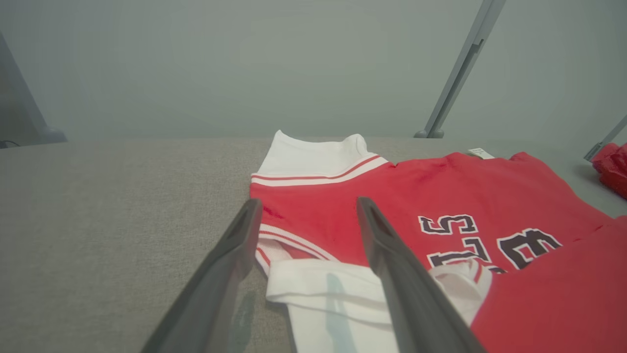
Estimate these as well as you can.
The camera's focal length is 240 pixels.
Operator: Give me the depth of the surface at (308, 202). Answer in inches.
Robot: 8.4 in, roughly.
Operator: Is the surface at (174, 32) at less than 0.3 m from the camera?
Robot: no
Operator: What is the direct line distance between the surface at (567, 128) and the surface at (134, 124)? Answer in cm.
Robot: About 146.1 cm.
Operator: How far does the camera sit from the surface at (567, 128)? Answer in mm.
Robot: I'd say 913 mm.
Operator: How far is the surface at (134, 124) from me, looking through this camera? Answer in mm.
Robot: Roughly 499 mm from the viewpoint.
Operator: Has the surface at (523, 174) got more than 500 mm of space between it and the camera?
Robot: no
